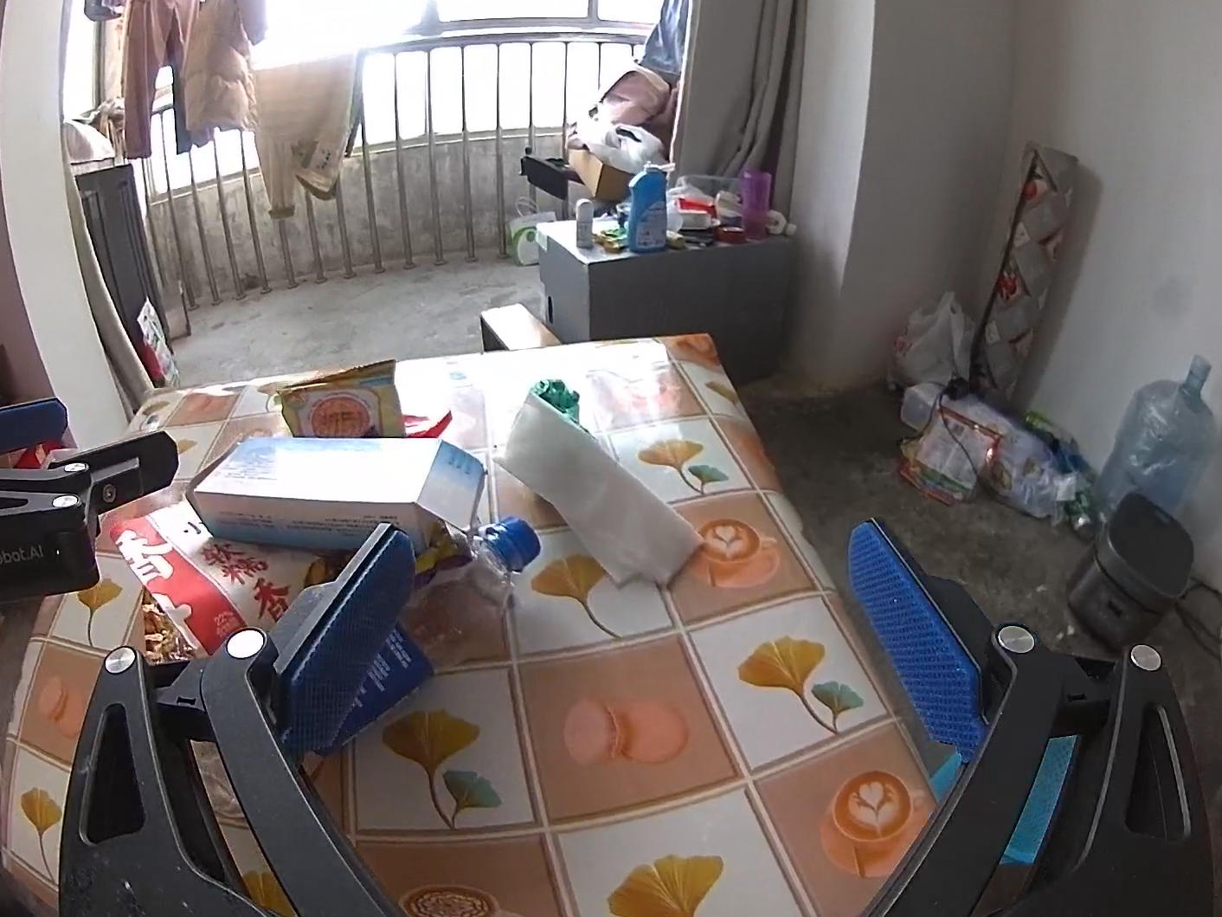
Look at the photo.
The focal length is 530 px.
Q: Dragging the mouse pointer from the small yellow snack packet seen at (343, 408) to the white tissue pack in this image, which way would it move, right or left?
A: Right
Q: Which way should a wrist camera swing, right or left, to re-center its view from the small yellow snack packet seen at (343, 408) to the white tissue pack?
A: Right
